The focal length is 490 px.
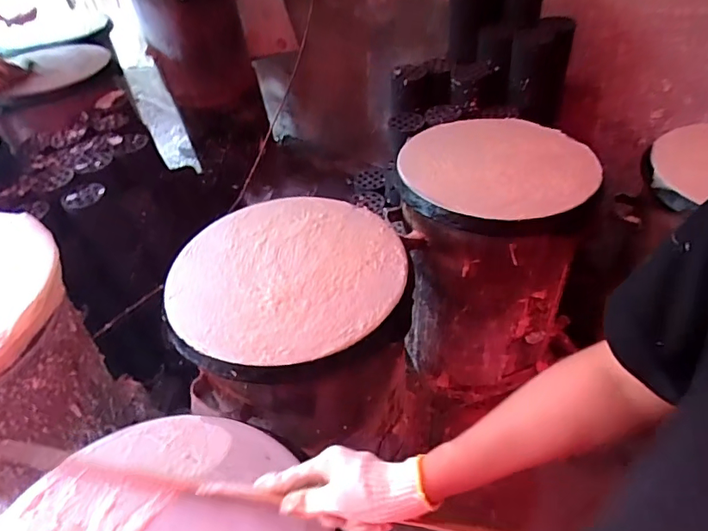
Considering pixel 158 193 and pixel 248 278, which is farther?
pixel 158 193

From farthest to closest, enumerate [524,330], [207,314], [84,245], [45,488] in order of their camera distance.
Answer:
1. [84,245]
2. [524,330]
3. [207,314]
4. [45,488]

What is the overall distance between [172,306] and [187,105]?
1.666 metres

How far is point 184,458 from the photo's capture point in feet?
1.817

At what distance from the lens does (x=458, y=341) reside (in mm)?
1075

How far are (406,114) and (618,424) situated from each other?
1.139 metres

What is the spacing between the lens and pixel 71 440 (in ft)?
2.756

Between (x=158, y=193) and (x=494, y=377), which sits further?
(x=158, y=193)

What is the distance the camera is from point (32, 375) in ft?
2.400

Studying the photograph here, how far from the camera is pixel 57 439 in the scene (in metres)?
0.813

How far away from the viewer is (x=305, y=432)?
77.3 cm

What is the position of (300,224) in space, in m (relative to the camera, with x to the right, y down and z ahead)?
(-0.094, -0.072, 0.867)

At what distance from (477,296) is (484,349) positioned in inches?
6.60

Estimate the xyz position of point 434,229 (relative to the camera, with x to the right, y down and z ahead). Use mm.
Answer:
(146, -65, 893)

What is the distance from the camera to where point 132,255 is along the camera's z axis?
1299mm

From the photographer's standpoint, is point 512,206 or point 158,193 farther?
point 158,193

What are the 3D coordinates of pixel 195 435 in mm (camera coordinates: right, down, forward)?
(-184, 197, 572)

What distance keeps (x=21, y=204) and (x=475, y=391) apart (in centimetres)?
115.7

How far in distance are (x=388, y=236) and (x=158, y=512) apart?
1.662 feet

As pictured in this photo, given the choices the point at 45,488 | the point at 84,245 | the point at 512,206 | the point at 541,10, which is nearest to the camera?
the point at 45,488

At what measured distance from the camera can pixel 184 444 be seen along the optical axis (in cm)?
56.4

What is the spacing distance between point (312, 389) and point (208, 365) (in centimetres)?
14.7

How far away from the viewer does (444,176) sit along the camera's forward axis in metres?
0.906
